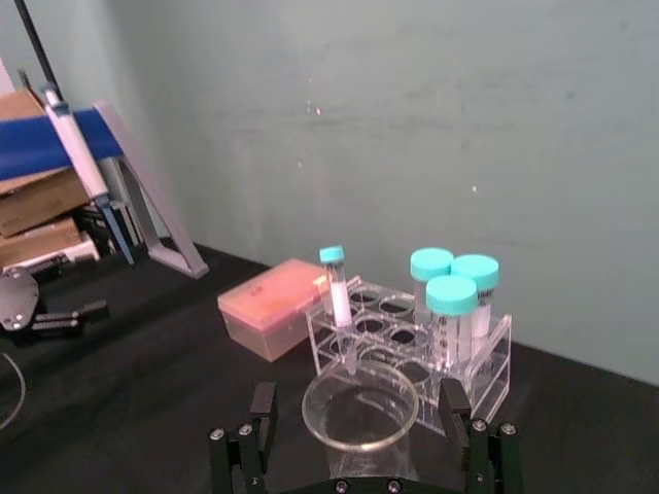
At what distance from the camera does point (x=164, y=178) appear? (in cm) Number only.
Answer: 138.5
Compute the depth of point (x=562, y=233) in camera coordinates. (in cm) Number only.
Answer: 59.4
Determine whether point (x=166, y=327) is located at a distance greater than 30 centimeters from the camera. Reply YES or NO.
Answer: YES.
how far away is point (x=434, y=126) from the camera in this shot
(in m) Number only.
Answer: 0.659
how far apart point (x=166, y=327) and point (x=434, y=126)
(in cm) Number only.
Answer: 50.4
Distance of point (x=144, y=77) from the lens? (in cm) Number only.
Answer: 120.3
